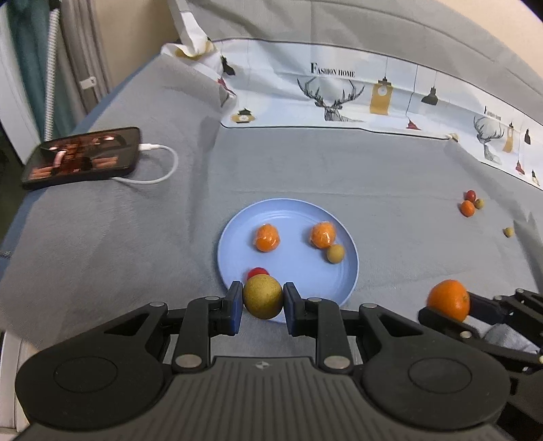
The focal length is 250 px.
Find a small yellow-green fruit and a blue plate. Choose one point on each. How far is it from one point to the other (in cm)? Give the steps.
Small yellow-green fruit: at (336, 253), depth ≈ 35.7 cm
Blue plate: at (351, 271), depth ≈ 34.6 cm
Gap across the image ≈ 3.3 cm
Depth gap = 35.7 - 34.6 = 1.1 cm
Distance = √(gap across the image² + depth gap²) = √(3.3² + 1.1²) = 3.5 cm
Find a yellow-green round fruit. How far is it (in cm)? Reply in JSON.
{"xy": [262, 297], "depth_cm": 13.0}
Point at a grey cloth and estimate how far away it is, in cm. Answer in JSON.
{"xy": [102, 244], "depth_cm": 20.5}
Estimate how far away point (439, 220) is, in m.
0.440
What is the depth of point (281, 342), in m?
0.300
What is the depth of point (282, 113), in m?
0.607
